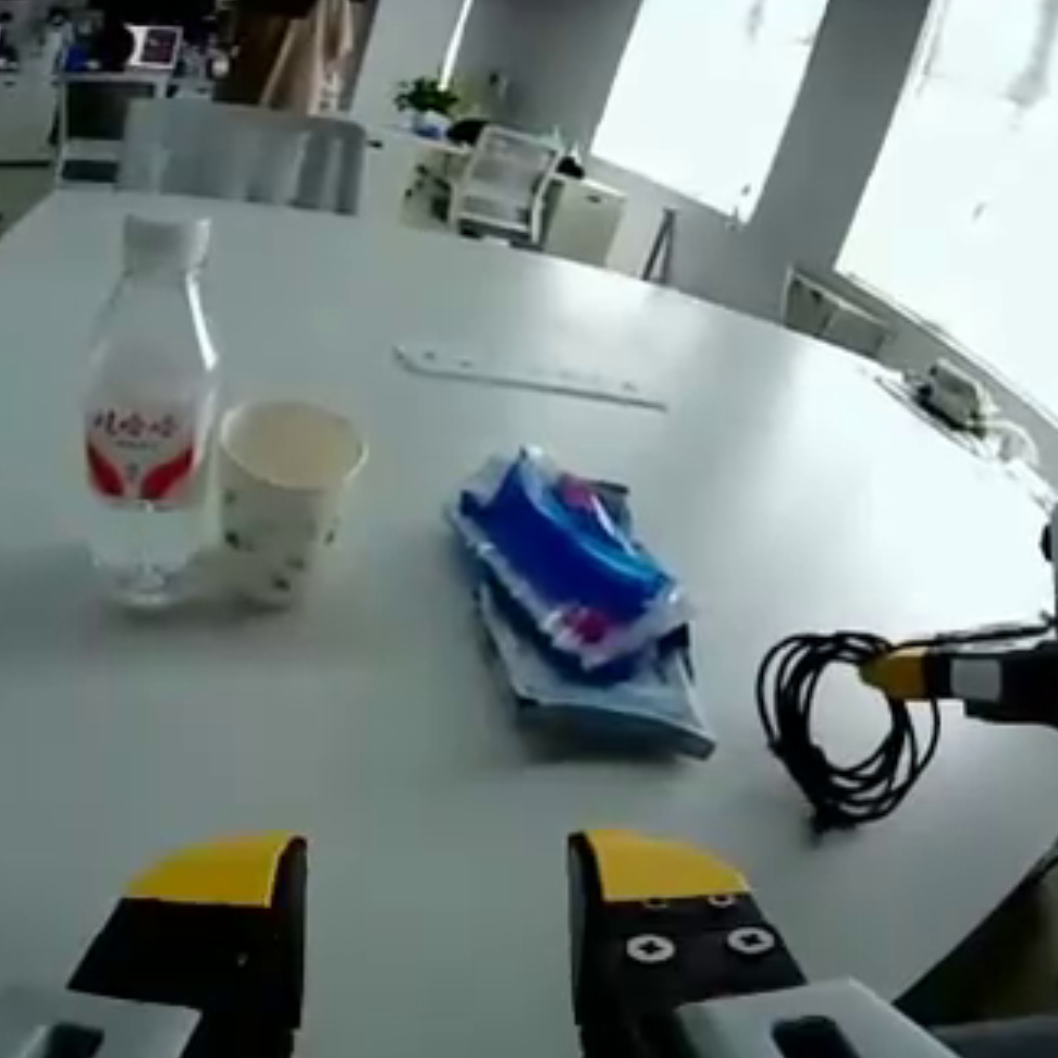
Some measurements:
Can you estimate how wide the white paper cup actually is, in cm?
5.3 centimetres
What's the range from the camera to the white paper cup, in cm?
33.1 centimetres
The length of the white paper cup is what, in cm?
9.5 centimetres
